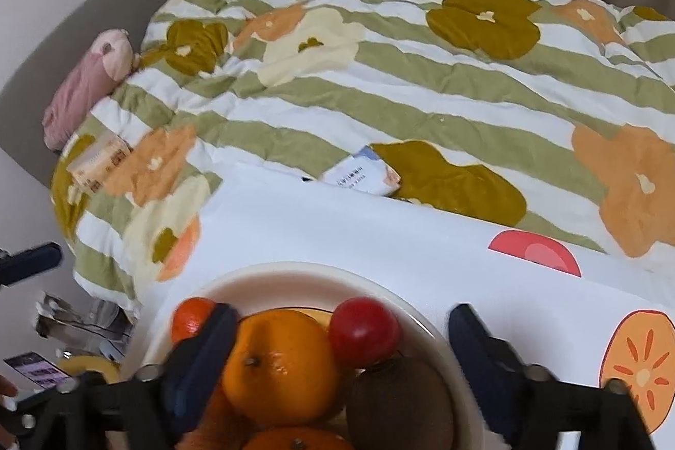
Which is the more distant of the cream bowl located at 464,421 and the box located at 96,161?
It's the box.
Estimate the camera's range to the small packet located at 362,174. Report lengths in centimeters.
43.9 centimeters, roughly.
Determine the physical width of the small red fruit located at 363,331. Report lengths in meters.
Approximately 0.031 meters.
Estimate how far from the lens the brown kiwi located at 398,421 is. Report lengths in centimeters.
That's 11.1 centimeters.
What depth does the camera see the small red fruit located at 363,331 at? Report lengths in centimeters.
Roughly 12.8 centimeters.
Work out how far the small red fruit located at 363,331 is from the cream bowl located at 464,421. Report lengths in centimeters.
Roughly 6.3 centimeters in a straight line.
